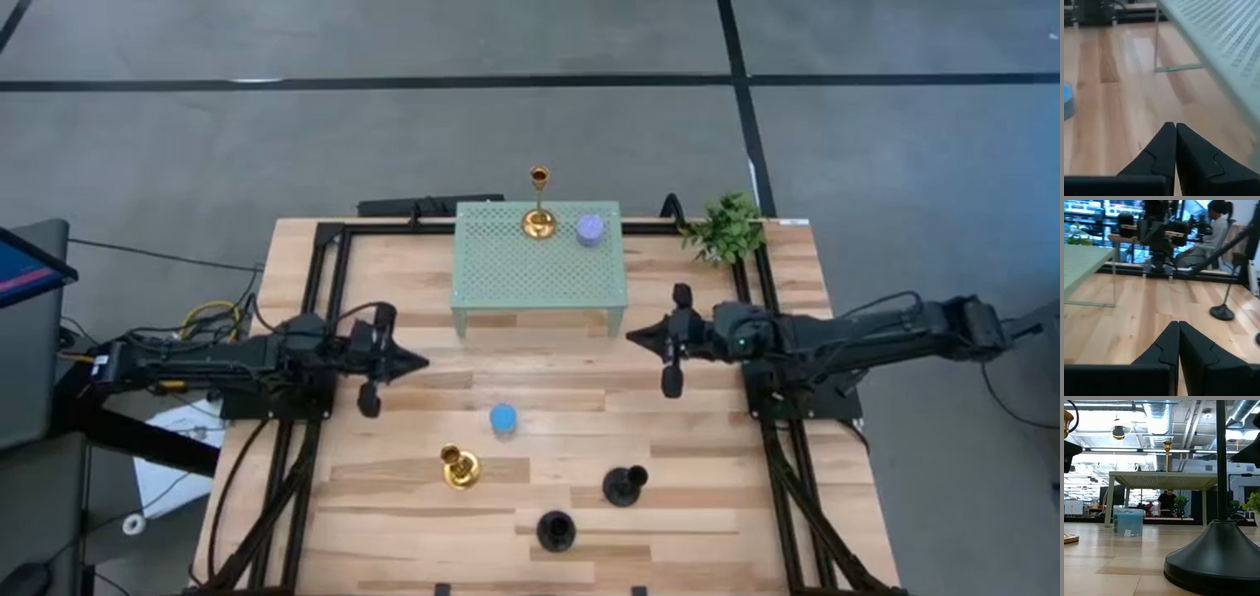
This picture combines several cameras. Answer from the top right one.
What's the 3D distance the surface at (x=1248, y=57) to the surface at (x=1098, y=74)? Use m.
Just about 0.306 m.
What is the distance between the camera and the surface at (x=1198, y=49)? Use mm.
That's 220 mm.
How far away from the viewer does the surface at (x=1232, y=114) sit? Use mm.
I'd estimate 362 mm.
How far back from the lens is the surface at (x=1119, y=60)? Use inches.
Its depth is about 18.9 in.
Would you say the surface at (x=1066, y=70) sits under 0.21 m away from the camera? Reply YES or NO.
NO
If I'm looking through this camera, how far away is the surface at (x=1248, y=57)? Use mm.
Around 205 mm.
